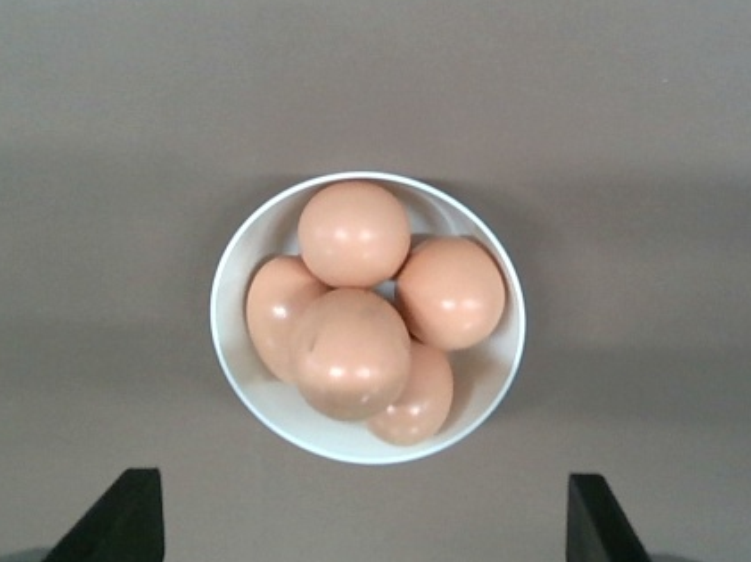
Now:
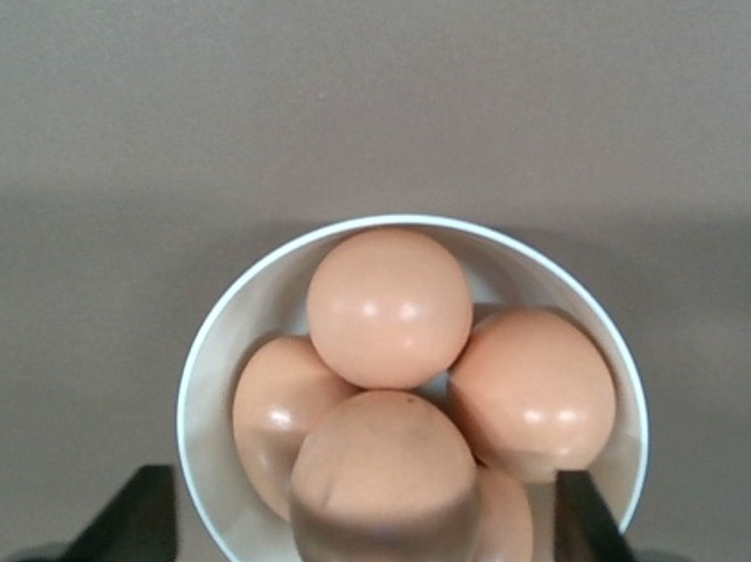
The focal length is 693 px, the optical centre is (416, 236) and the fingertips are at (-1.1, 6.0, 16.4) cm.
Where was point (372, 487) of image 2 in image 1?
[339, 341]
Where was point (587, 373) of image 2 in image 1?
[484, 277]
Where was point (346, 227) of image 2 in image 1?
[323, 180]
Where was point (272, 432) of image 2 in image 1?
[274, 321]
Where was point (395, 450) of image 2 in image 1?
[354, 319]
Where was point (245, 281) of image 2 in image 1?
[254, 218]
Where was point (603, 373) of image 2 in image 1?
[496, 278]
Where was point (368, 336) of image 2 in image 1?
[338, 252]
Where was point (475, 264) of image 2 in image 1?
[414, 207]
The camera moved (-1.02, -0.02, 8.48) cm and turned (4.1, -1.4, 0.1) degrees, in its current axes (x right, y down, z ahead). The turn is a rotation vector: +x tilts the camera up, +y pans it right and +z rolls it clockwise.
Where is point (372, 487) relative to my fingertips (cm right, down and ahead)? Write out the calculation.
Match in image 1: (339, 341)
Lens distortion: small
Corrected for the turn = (339, 341) rotated by (-4.1, 1.4, -0.1) degrees = (355, 392)
Shift in y = 392 - 487 = -95 px
Pixels from centre = 392 - 236 = 156 px
Depth = (focal length * move down - pixels from centre * move ahead) / shift = (693 * (-0.02) - 156 * 8.48) / (-95) = (-13.86 - 1322.88) / (-95) = -1336.74 / (-95) = 14.1 cm
Right of the camera = (x - centre x) * depth / focal length = (372 - 416) * 14.1 / 693 = -0.9 cm
Down from the camera = (y - centre y) * depth / focal length = (487 - 236) * 14.1 / 693 = 5.1 cm
Offset = (right, down, depth) - fingertips = (-0.9, 5.1, 14.1) - (-1.1, 6.0, 16.4) = (0.2, -0.9, -2.3) cm
Between the fingers? maybe
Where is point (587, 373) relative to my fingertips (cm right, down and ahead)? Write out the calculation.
Match in image 1: (484, 277)
Lens distortion: small
Corrected for the turn = (484, 277) rotated by (-4.1, 1.4, -0.1) degrees = (502, 327)
Shift in x = 502 - 587 = -85 px
Pixels from centre = 502 - 416 = 86 px
Depth = (focal length * move right - pixels from centre * move ahead) / shift = (693 * (-1.02) - 86 * 8.48) / (-85) = (-706.86 - 729.28) / (-85) = -1436.14 / (-85) = 16.9 cm
Right of the camera = (x - centre x) * depth / focal length = (587 - 416) * 16.9 / 693 = 4.2 cm
Down from the camera = (y - centre y) * depth / focal length = (373 - 236) * 16.9 / 693 = 3.3 cm
Offset = (right, down, depth) - fingertips = (4.2, 3.3, 16.9) - (-1.1, 6.0, 16.4) = (5.3, -2.7, 0.5) cm
Between the fingers? no
